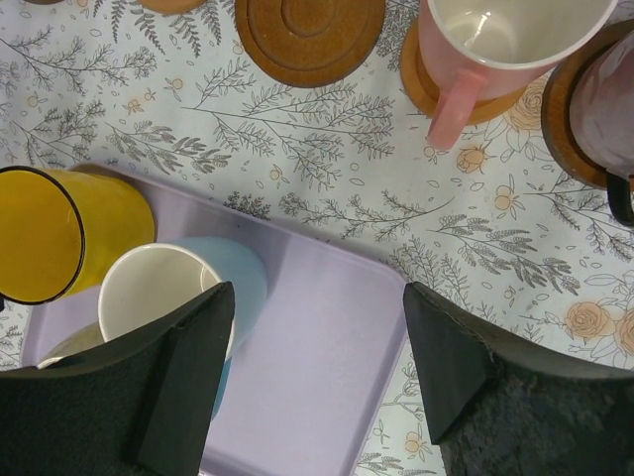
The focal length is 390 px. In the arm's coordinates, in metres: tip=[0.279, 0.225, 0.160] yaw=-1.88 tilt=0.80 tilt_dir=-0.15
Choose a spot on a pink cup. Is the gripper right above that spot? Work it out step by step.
Pink cup: pixel (459, 45)
Spot straight below the gripper: (353, 251)
Offset right in the image ~ 0.057 m
Offset up in the image ~ 0.104 m
Image right, in the arm's axes = (cos(yaw), sin(yaw)) = (cos(-1.88), sin(-1.88)) = (-0.304, -0.953)
Image up, in the arm's axes = (-sin(yaw), cos(yaw)) = (0.953, -0.304)
Move = offset right * image right + offset up * image up = 0.057 * (-0.304, -0.953) + 0.104 * (0.953, -0.304) = (0.082, -0.086) m
Target = tip + move = (0.279, 0.225) + (0.082, -0.086) = (0.361, 0.139) m
Distance to move = sqrt(0.082**2 + (-0.086)**2) = 0.119 m
Lined up (within 0.02 m)? 0.119 >= 0.02, so no
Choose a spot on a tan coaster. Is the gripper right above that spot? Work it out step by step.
Tan coaster: pixel (307, 44)
Spot straight below the gripper: (353, 251)
Offset right in the image ~ -0.033 m
Offset up in the image ~ 0.151 m
Image right, in the arm's axes = (cos(yaw), sin(yaw)) = (cos(-1.88), sin(-1.88)) = (-0.304, -0.953)
Image up, in the arm's axes = (-sin(yaw), cos(yaw)) = (0.953, -0.304)
Move = offset right * image right + offset up * image up = -0.033 * (-0.304, -0.953) + 0.151 * (0.953, -0.304) = (0.154, -0.014) m
Target = tip + move = (0.279, 0.225) + (0.154, -0.014) = (0.433, 0.211) m
Distance to move = sqrt(0.154**2 + (-0.014)**2) = 0.155 m
Lined up (within 0.02 m)? 0.155 >= 0.02, so no
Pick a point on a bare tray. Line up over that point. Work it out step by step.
Bare tray: pixel (309, 379)
Spot straight below the gripper: (353, 251)
Offset right in the image ~ -0.036 m
Offset up in the image ~ -0.105 m
Image right, in the arm's axes = (cos(yaw), sin(yaw)) = (cos(-1.88), sin(-1.88)) = (-0.304, -0.953)
Image up, in the arm's axes = (-sin(yaw), cos(yaw)) = (0.953, -0.304)
Move = offset right * image right + offset up * image up = -0.036 * (-0.304, -0.953) + (-0.105) * (0.953, -0.304) = (-0.089, 0.066) m
Target = tip + move = (0.279, 0.225) + (-0.089, 0.066) = (0.190, 0.291) m
Distance to move = sqrt((-0.089)**2 + 0.066**2) = 0.111 m
Lined up to begin with (within 0.02 m)? 0.111 >= 0.02, so no
